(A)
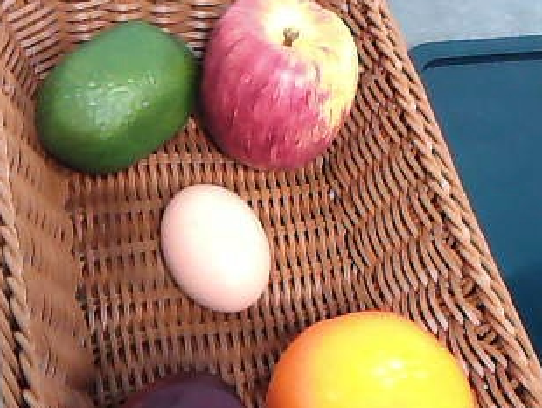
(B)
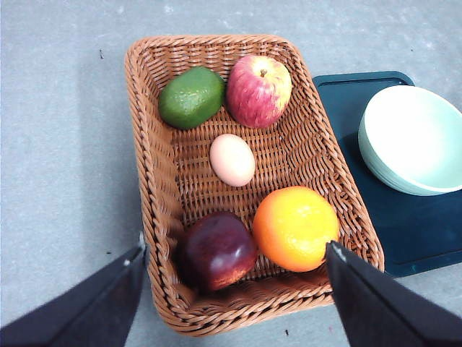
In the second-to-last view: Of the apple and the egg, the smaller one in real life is the egg.
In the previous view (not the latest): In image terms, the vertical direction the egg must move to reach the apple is up.
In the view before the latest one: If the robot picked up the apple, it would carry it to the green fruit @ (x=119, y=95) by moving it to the left in the frame.
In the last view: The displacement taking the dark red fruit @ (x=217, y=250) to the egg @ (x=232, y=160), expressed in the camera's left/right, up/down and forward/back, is 1.1 cm to the right, 7.5 cm up and 6.4 cm forward.
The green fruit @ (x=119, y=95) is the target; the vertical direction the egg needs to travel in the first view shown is up.
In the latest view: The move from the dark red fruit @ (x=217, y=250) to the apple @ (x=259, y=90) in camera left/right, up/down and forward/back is 3.8 cm to the right, 14.6 cm up and 7.3 cm forward.
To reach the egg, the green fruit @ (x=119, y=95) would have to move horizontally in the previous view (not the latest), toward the right.
